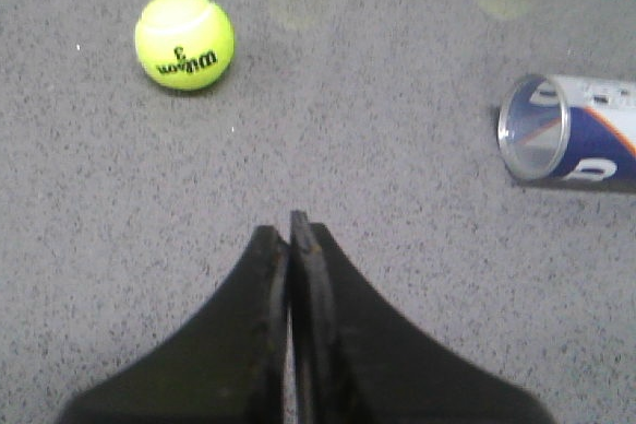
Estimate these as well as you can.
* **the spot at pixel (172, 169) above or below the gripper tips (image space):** above
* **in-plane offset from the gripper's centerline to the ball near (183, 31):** 62 mm to the left and 17 mm up
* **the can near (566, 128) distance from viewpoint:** 343 mm
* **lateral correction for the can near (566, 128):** right
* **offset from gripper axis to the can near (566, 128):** 180 mm to the right and 42 mm down
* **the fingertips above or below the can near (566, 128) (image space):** below
